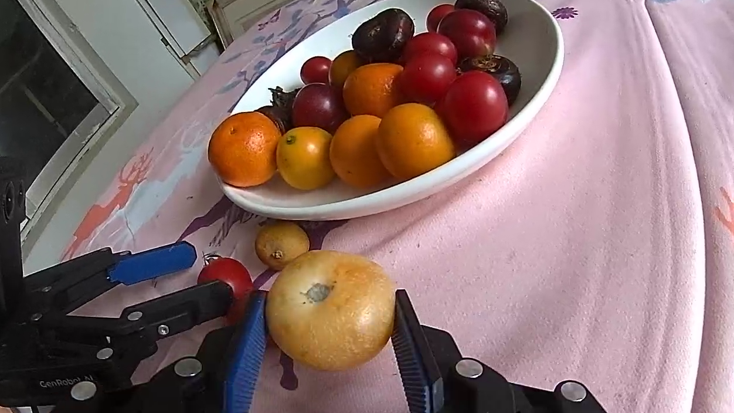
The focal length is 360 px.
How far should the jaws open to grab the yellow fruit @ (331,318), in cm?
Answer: 4.1 centimeters.
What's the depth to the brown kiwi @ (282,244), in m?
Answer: 0.183 meters.
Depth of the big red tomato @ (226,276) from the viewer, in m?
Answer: 0.177 meters.
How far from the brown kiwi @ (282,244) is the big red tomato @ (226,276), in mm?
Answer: 34 millimeters.
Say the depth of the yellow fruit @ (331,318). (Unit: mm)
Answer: 105 millimeters.
